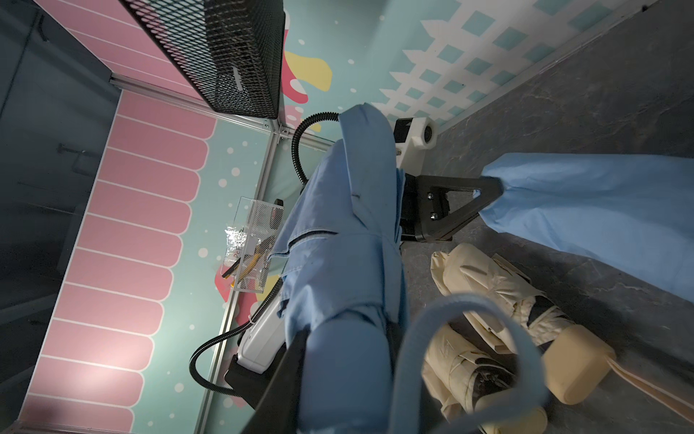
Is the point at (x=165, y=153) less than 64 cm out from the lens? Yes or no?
No.

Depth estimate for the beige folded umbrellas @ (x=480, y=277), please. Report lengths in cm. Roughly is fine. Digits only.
28

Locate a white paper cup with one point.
No white paper cup visible.

